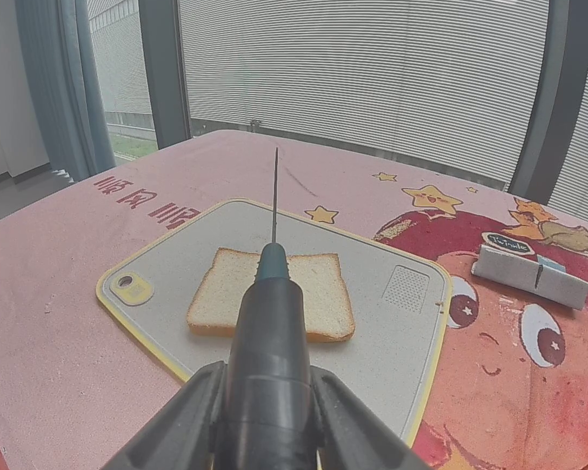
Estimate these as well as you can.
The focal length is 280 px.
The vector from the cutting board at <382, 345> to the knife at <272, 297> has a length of 0.128 metres.
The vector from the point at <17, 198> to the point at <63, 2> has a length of 2.097 metres.
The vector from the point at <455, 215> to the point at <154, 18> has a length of 1.376 metres.
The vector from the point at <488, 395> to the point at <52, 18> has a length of 2.220 metres.
